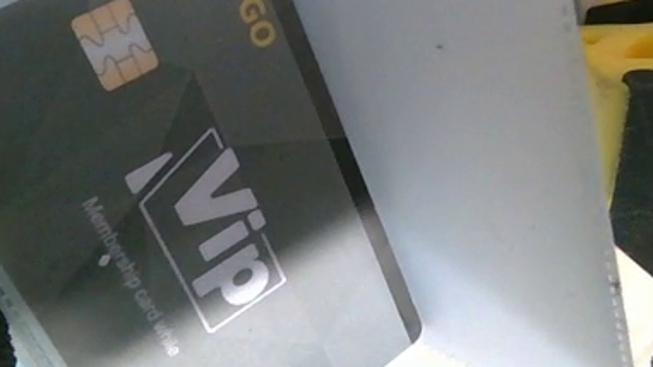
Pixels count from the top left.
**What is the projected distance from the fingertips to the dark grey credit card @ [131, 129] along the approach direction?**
1.9 cm

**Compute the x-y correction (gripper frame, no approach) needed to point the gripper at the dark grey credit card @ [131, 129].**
left: 3.1 cm, up: 2.2 cm

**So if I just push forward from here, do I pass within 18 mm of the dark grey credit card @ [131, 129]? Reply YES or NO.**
NO

